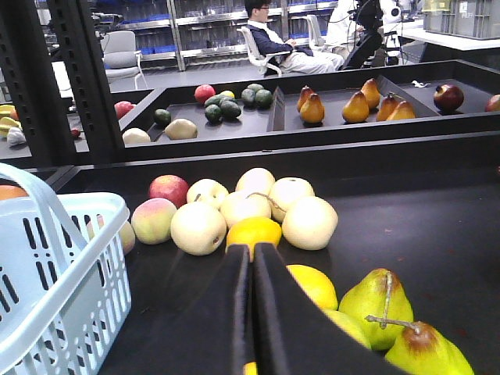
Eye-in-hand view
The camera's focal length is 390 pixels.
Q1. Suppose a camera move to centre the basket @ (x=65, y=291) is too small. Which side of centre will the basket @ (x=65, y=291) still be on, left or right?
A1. Left

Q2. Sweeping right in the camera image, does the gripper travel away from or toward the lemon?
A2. Toward

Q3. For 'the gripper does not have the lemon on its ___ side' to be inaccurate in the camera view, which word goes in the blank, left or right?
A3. Right

